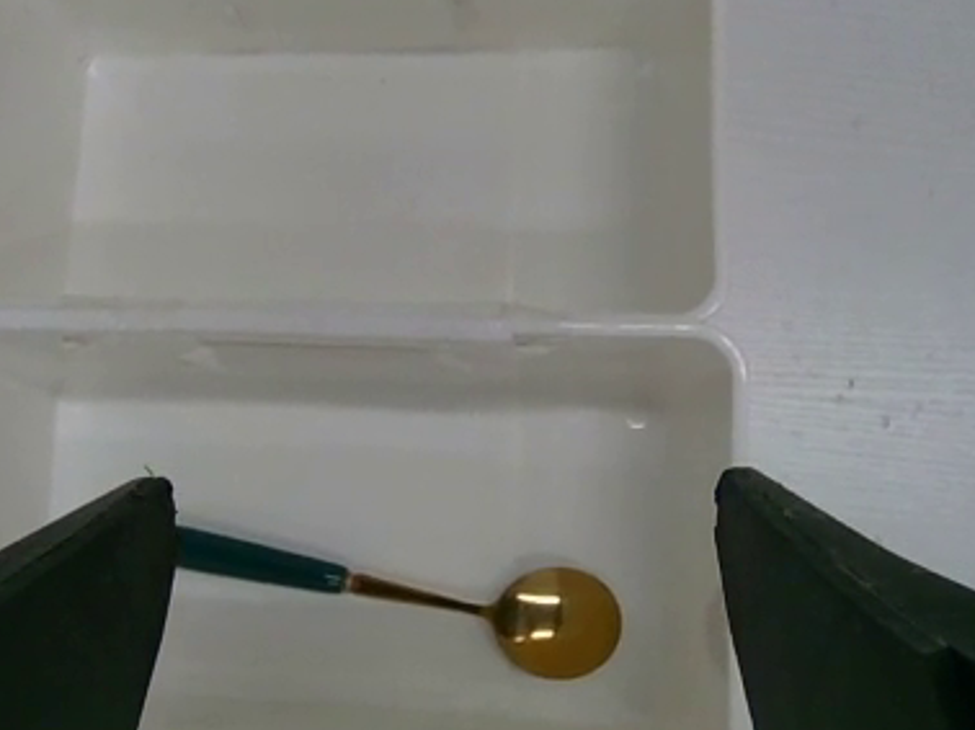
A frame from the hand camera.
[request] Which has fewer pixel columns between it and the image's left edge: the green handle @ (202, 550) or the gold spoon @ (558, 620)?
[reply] The green handle
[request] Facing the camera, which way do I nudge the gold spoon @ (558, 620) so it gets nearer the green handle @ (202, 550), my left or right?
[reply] Right
